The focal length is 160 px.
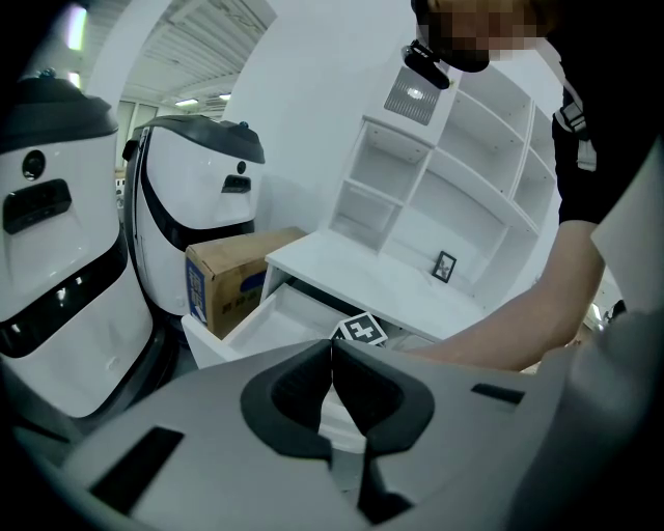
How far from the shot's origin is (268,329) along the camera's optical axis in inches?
15.91

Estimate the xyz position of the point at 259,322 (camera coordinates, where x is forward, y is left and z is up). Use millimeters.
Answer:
(383, 193, -155)

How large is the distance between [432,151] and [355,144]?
310 mm

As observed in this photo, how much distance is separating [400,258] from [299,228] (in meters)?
0.629

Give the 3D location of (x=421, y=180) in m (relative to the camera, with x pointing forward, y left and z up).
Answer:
(0.732, -0.486, 0.454)

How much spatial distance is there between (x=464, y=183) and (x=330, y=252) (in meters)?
0.751

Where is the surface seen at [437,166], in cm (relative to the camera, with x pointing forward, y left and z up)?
(60.1, -50.3, 46.9)

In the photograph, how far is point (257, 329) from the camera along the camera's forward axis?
381 mm

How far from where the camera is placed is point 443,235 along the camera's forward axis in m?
0.801

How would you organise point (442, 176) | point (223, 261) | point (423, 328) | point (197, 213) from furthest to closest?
point (442, 176) > point (197, 213) > point (223, 261) > point (423, 328)

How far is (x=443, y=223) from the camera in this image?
779 mm

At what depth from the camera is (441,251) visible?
82.7 cm

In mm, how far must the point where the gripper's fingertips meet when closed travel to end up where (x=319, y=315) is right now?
395

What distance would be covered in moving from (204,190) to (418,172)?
0.827m

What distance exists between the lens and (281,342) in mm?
384

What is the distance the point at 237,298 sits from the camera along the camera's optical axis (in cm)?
47.5

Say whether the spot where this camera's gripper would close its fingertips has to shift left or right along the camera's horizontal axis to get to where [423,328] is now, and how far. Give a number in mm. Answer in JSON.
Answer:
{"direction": "right", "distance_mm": 223}

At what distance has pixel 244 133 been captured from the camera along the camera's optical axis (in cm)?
47.1

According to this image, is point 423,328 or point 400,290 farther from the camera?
point 400,290

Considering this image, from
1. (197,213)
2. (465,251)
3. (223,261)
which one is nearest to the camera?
(223,261)

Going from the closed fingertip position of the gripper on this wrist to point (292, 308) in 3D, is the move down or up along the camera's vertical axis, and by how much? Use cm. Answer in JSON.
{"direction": "down", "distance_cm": 9.3}

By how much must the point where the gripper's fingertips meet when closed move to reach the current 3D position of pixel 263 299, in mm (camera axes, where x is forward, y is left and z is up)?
(324, 212, -50)

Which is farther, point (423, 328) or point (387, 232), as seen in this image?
point (387, 232)

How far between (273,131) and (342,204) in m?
0.687

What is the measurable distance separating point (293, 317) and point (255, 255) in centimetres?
23.8

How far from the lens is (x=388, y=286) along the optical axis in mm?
479
